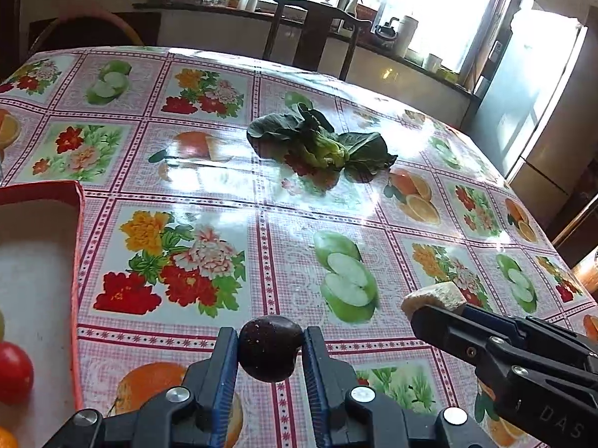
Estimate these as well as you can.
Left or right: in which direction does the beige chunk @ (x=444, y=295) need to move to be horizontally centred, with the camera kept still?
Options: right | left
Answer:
left
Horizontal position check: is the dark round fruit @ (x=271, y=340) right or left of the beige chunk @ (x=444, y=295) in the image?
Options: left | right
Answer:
left
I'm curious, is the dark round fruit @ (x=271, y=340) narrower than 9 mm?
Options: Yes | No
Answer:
No
